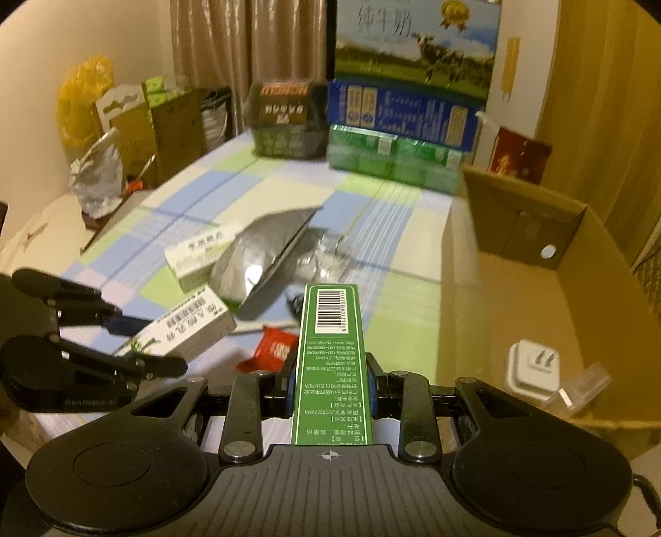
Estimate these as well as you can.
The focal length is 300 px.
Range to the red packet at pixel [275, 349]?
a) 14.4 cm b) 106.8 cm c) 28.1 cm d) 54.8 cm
c) 28.1 cm
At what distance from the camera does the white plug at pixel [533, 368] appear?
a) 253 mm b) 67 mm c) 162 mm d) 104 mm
a) 253 mm
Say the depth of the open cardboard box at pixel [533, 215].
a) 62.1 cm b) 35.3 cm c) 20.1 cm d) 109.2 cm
b) 35.3 cm
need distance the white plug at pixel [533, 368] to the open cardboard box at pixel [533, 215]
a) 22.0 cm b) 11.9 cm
a) 22.0 cm
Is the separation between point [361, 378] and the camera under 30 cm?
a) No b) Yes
b) Yes
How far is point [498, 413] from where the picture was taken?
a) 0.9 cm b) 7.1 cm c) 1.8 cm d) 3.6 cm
b) 7.1 cm
